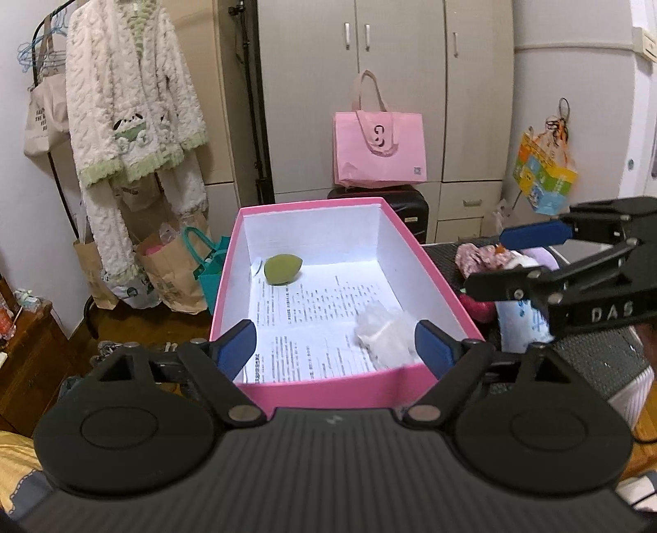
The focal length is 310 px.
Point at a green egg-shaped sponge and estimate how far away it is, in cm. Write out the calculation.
Position in the image: (283, 269)
Endpoints: (263, 271), (300, 269)
Span in pixels = √((300 − 263)² + (271 − 269)²) = 37 px
Actual span ≈ 5.4 cm
Depth = focal length × actual span / span in pixels = 310 × 5.4 / 37 = 45.2 cm
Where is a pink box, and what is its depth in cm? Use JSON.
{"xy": [328, 393], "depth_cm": 18.9}
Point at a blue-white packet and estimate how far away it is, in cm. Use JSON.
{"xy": [519, 323], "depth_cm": 29.9}
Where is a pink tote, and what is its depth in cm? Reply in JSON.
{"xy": [378, 148], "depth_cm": 99.3}
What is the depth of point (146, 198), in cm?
115.1
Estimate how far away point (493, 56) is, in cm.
92.8
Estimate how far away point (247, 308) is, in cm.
38.3
